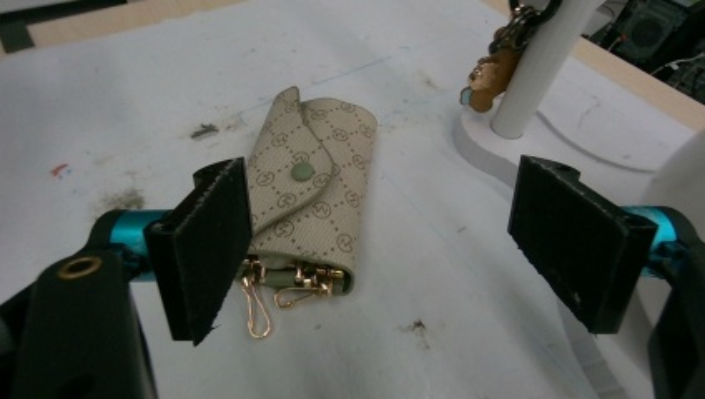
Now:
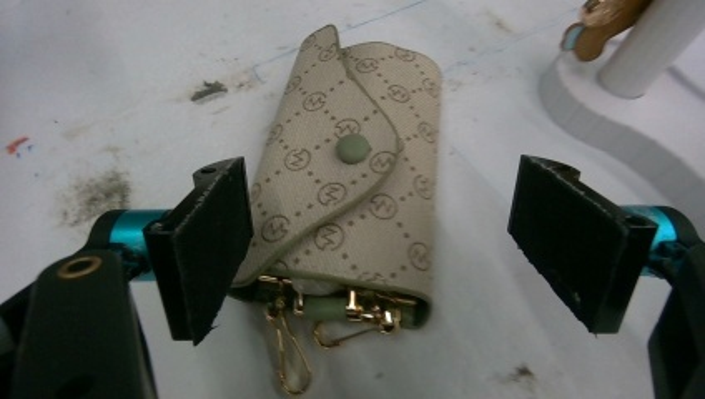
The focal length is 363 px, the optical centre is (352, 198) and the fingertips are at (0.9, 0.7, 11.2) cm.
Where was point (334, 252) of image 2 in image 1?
[286, 238]
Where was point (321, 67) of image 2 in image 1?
[286, 116]
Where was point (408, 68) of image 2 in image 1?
[348, 117]
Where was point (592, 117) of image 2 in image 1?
[482, 152]
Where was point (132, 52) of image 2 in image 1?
[146, 101]
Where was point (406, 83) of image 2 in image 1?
[346, 128]
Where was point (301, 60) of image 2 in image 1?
[273, 111]
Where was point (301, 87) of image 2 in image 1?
[271, 129]
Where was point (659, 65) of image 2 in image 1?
[524, 116]
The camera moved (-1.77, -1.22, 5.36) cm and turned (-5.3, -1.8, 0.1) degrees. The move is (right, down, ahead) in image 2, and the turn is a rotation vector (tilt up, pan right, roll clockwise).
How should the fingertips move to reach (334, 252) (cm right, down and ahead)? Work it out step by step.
Match in image 1: (286, 238)
Lens distortion: small
With the camera's turn undone = (286, 238) rotated by (5.3, 1.8, -0.1) degrees = (298, 204)
Shift in y = 204 - 252 = -48 px
Pixels from centre = 204 - 198 = 6 px
Depth = (focal length * move down - pixels from centre * move ahead) / shift = (363 * (-1.22) - 6 * 5.36) / (-48) = (-442.86 - 32.16) / (-48) = -475.02 / (-48) = 9.9 cm
Right of the camera = (x - centre x) * depth / focal length = (334 - 352) * 9.9 / 363 = -0.5 cm
Down from the camera = (y - centre y) * depth / focal length = (252 - 198) * 9.9 / 363 = 1.5 cm
From the fingertips = (right, down, depth) - fingertips = (-0.5, 1.5, 9.9) - (0.9, 0.7, 11.2) = (-1.4, 0.8, -1.3) cm
If I closed now, would that point be between the fingertips? yes
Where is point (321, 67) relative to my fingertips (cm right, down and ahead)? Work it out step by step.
Match in image 1: (286, 116)
Lens distortion: small
With the camera's turn undone = (286, 116) rotated by (5.3, 1.8, -0.1) degrees = (296, 80)
Shift in x = 296 - 321 = -25 px
Pixels from centre = 296 - 352 = -56 px
Depth = (focal length * move right - pixels from centre * move ahead) / shift = (363 * (-1.77) - (-56) * 5.36) / (-25) = (-642.51 - (-300.16)) / (-25) = -342.35 / (-25) = 13.7 cm
Right of the camera = (x - centre x) * depth / focal length = (321 - 352) * 13.7 / 363 = -1.2 cm
Down from the camera = (y - centre y) * depth / focal length = (67 - 198) * 13.7 / 363 = -4.9 cm
From the fingertips = (right, down, depth) - fingertips = (-1.2, -4.9, 13.7) - (0.9, 0.7, 11.2) = (-2.1, -5.6, 2.5) cm
If I closed now, would that point be between the fingertips? no
